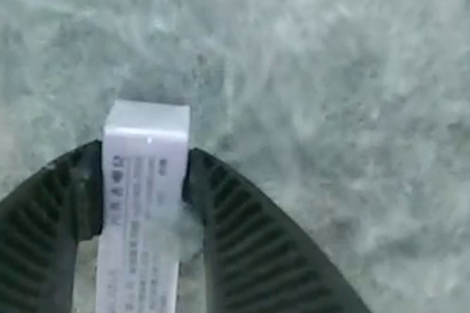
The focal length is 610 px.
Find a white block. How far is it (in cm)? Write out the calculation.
Position in the image: (140, 210)
Edge pixels: (98, 245), (178, 249)
Size in pixels = sqrt((178 - 98)^2 + (249 - 245)^2) = 80 px
True size ≈ 1.6 cm
Depth = focal length * true size / size in pixels = 610 * 1.6 / 80 = 12.2 cm
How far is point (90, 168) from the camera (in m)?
0.115
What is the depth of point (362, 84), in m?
0.129
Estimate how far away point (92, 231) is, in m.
0.118
